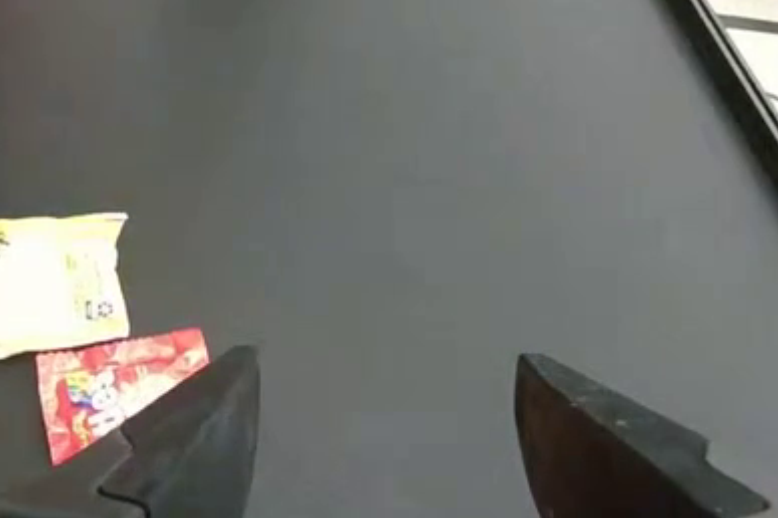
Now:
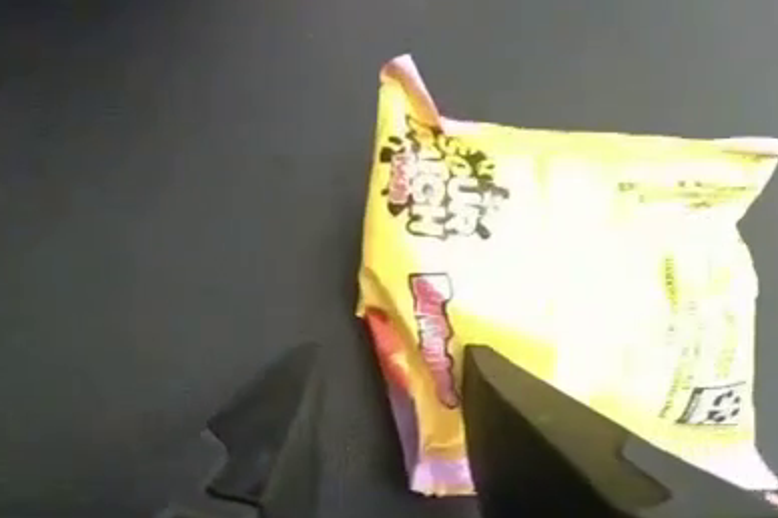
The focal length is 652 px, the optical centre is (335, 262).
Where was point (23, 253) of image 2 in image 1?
out of view
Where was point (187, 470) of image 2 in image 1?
on the gripper
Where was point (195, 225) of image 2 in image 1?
out of view
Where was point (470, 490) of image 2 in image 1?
[16, 361]
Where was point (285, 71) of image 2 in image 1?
out of view
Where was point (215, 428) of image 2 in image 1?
on the gripper
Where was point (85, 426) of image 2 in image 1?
out of view
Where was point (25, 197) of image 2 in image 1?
out of view
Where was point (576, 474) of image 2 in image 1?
on the gripper
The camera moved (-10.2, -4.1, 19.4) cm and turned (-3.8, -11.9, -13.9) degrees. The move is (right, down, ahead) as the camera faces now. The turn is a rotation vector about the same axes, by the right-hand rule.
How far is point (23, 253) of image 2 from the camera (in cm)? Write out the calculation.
In image 1: out of view, so can't triangulate
Depth by eye ≈ 11.4 cm
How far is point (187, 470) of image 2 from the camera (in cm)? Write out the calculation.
In image 1: it moves with the camera, so can't triangulate
Depth by eye ≈ 6.6 cm
